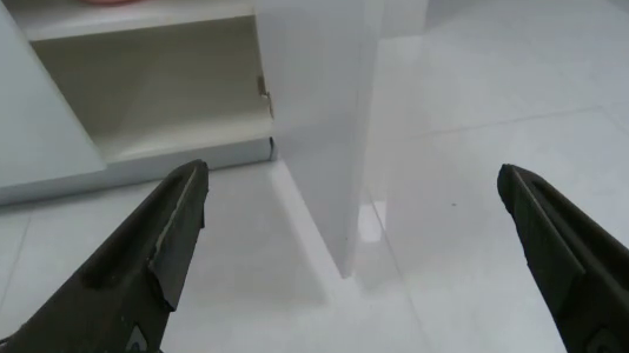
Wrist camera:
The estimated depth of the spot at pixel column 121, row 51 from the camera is 41 in.
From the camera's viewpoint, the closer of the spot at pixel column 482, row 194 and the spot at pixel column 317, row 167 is the spot at pixel column 317, row 167.
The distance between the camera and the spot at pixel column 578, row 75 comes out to 44 in.
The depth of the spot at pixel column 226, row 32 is 42 in.
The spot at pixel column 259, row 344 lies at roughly 27 in from the camera.
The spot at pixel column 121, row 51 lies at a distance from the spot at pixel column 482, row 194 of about 39 in.
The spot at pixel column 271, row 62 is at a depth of 28 in.
